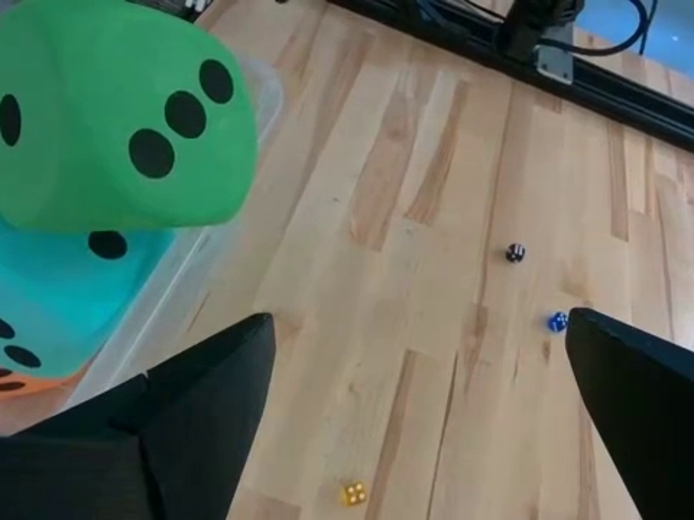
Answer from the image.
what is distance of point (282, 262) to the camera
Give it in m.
Approximately 0.410 meters.
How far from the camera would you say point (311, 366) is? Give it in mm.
Around 372 millimeters.
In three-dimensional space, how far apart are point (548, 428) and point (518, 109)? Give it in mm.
Estimated: 386 millimeters.
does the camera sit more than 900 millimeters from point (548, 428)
no
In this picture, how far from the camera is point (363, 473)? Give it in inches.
Maybe 13.4 inches.
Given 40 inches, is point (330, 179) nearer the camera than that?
yes
